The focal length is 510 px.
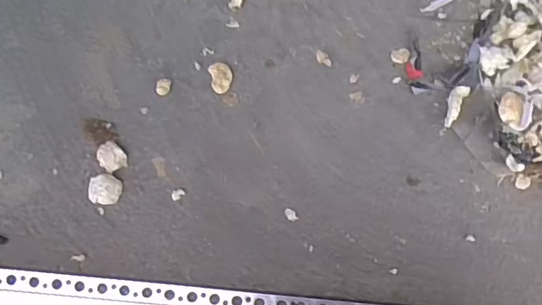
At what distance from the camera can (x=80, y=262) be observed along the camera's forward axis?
1.484 feet

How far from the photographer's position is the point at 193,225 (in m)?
0.472

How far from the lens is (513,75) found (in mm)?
516

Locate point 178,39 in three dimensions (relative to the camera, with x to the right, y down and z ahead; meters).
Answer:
(-0.094, -0.115, 0.520)

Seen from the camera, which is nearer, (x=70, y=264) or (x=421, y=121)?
(x=70, y=264)

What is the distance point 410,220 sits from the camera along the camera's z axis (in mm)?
482

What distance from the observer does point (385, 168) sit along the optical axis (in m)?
0.495

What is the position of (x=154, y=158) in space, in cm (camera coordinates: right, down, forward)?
(-11.0, 0.5, 48.2)

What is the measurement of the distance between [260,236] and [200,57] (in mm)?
188

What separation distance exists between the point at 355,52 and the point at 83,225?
12.27 inches

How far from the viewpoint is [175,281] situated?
454mm

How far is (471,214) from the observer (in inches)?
19.17

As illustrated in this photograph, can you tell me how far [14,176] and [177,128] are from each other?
0.155 meters

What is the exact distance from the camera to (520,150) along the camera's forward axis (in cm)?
48.6

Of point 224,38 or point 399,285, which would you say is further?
point 224,38

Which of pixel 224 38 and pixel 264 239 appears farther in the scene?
pixel 224 38

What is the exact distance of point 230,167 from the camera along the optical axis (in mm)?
488

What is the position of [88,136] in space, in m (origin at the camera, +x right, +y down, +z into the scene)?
(-0.172, -0.015, 0.481)

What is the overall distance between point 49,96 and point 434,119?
377 mm

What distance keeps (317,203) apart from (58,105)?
0.266 m

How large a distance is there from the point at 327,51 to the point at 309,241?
19.4 cm
